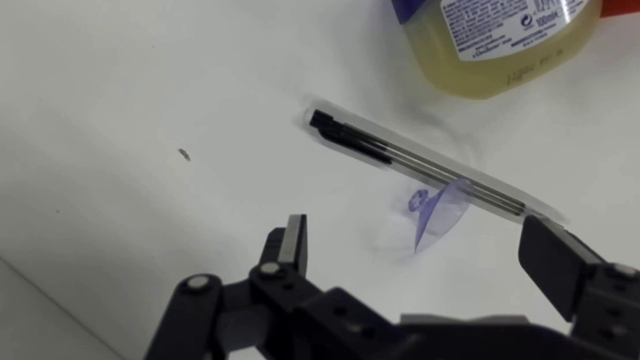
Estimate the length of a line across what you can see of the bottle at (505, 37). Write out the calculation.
Real size ≈ 6.8 cm
Edges: (406, 37), (589, 37)
Size in pixels = 589 − 406 = 183 px
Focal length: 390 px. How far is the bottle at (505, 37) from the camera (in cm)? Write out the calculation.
Depth = focal length × real size / size in pixels = 390 × 6.8 / 183 = 14.5 cm
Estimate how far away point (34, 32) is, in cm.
17.8
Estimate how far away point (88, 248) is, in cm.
21.2
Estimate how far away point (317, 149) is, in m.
0.199
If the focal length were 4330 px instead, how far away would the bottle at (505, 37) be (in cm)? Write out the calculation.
Depth = focal length × real size / size in pixels = 4330 × 6.8 / 183 = 160.9 cm
